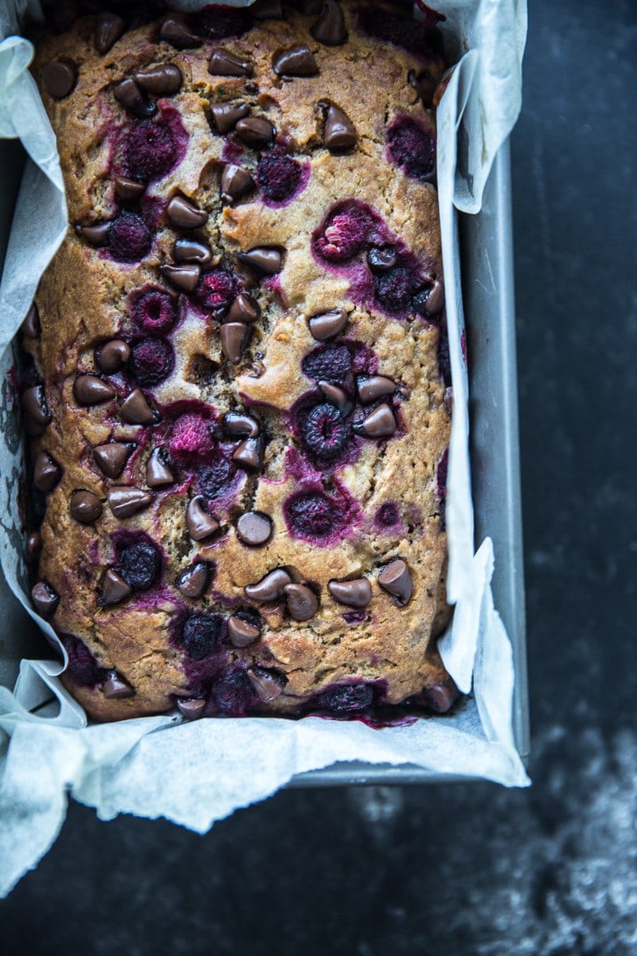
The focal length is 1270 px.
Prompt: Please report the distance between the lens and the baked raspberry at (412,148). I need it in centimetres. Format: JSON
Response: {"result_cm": 33.9}

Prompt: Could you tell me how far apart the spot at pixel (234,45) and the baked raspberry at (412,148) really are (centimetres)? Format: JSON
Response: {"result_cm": 5.5}

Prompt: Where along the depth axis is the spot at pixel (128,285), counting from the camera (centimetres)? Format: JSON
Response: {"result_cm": 33.7}

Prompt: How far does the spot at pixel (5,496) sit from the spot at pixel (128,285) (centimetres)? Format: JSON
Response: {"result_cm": 6.8}

